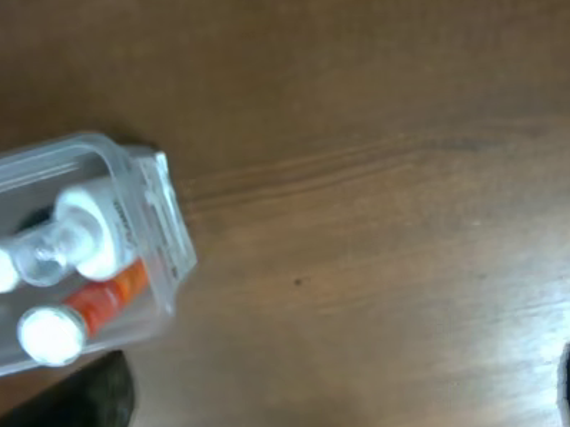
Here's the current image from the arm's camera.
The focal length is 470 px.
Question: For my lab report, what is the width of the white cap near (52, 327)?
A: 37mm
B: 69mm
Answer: A: 37mm

